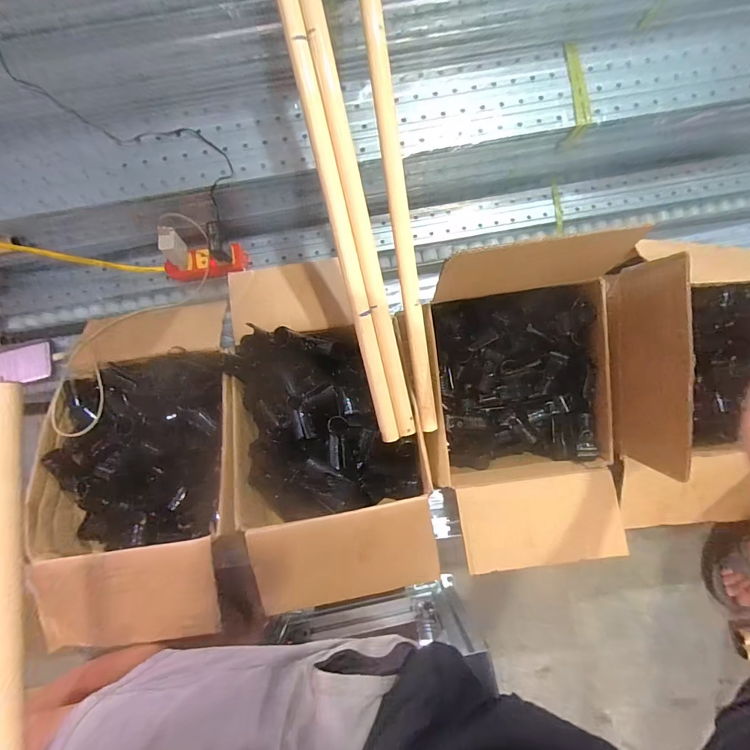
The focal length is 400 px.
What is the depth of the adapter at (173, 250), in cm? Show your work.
Opposite edges: (161, 226), (185, 270)
Real span ~ 9.7 cm
Apparent span = sqrt((185 - 161)**2 + (270 - 226)**2) = 50 px
Depth = focal length * real span / apparent span = 400 * 9.7 / 50 = 77.6 cm
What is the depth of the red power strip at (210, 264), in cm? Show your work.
Opposite edges: (164, 269), (248, 257)
Real span ~ 17.7 cm
Apparent span = sqrt((248 - 164)**2 + (269 - 257)**2) = 85 px
Depth = focal length * real span / apparent span = 400 * 17.7 / 85 = 83.3 cm
